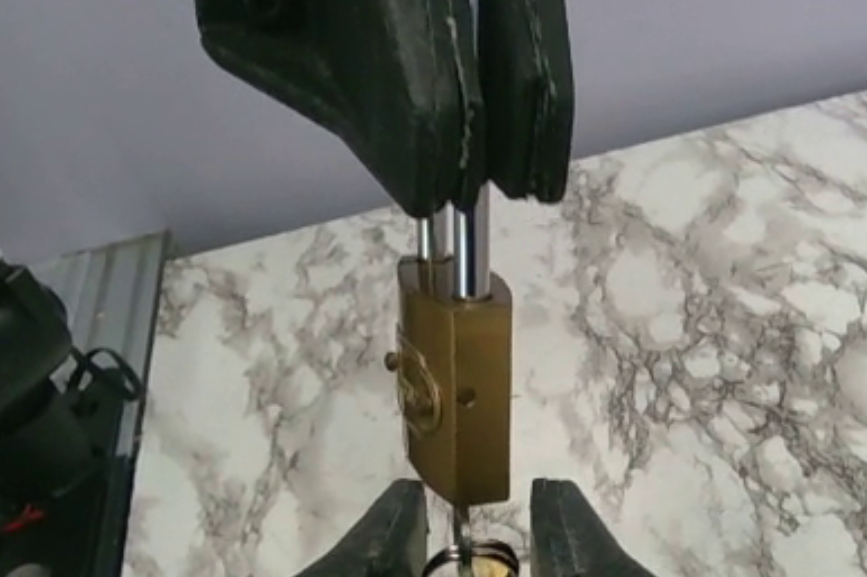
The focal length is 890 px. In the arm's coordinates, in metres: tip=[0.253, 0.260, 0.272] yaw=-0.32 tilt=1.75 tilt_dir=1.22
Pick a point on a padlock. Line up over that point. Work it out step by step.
Padlock: at (452, 391)
Spot straight below the gripper: (480, 491)
Offset right in the image ~ 0.003 m
Offset up in the image ~ -0.022 m, after correcting for the viewing angle (in raw pixels, the point is above the landing spot)
Image right, in the arm's axes = (cos(yaw), sin(yaw)) = (cos(-0.32), sin(-0.32)) = (0.949, -0.315)
Image up, in the arm's axes = (-sin(yaw), cos(yaw)) = (0.315, 0.949)
Move = offset right * image right + offset up * image up = 0.003 * (0.949, -0.315) + (-0.022) * (0.315, 0.949) = (-0.004, -0.022) m
Target = tip + move = (0.253, 0.260) + (-0.004, -0.022) = (0.249, 0.238) m
Length of the move = sqrt((-0.004)**2 + (-0.022)**2) = 0.022 m
Lined up before moving (within 0.02 m)? 0.022 >= 0.02, so no
